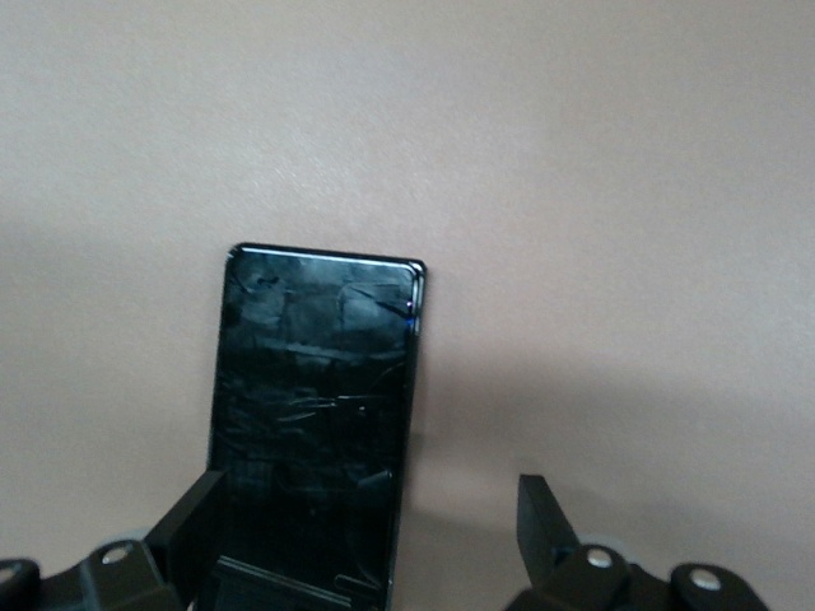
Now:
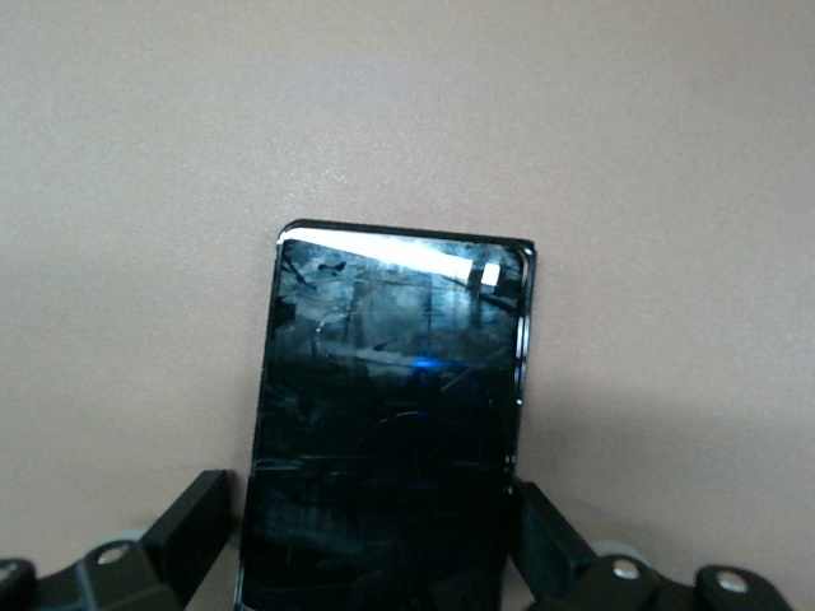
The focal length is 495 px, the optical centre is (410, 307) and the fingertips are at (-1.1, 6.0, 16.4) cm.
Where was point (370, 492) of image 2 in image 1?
[298, 454]
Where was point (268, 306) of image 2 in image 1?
[220, 309]
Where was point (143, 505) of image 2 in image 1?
[127, 465]
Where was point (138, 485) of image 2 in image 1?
[123, 450]
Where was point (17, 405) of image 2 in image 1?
[23, 387]
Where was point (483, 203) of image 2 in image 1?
[385, 226]
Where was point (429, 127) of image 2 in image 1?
[345, 162]
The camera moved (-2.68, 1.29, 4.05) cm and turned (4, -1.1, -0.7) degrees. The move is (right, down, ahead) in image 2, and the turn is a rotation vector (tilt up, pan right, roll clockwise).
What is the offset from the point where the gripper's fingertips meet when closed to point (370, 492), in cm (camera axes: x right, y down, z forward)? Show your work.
Same point in image 1: (298, 454)
Lens distortion: small
With the camera's turn undone = (298, 454) rotated by (-4, 1.1, 0.7) degrees = (303, 490)
Disparity in x = 303 − 370 = -67 px
Pixels from centre = 303 − 410 = -107 px
Depth = (focal length × move right − pixels from centre × move ahead) / disparity = (495 × (-2.68) − (-107) × 4.05) / (-67) = (-1326.6 − (-433.35)) / (-67) = -893.25 / (-67) = 13.3 cm
Right of the camera = (x − centre x) × depth / focal length = (370 − 410) × 13.3 / 495 = -1.1 cm
Down from the camera = (y − centre y) × depth / focal length = (492 − 307) × 13.3 / 495 = 5.0 cm
Offset = (right, down, depth) − fingertips = (-1.1, 5.0, 13.3) − (-1.1, 6.0, 16.4) = (0.0, -1.0, -3.1) cm
Between the fingers? maybe
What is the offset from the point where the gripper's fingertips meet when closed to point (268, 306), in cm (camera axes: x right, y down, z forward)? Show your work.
Same point in image 1: (220, 309)
Lens distortion: small
With the camera's turn undone = (220, 309) rotated by (-4, 1.1, 0.7) degrees = (230, 341)
Disparity in x = 230 − 268 = -38 px
Pixels from centre = 230 − 410 = -180 px
Depth = (focal length × move right − pixels from centre × move ahead) / disparity = (495 × (-2.68) − (-180) × 4.05) / (-38) = (-1326.6 − (-729)) / (-38) = -597.6 / (-38) = 15.7 cm
Right of the camera = (x − centre x) × depth / focal length = (268 − 410) × 15.7 / 495 = -4.5 cm
Down from the camera = (y − centre y) × depth / focal length = (306 − 307) × 15.7 / 495 = 0.0 cm
Offset = (right, down, depth) − fingertips = (-4.5, 0.0, 15.7) − (-1.1, 6.0, 16.4) = (-3.4, -6.0, -0.7) cm
Between the fingers? no
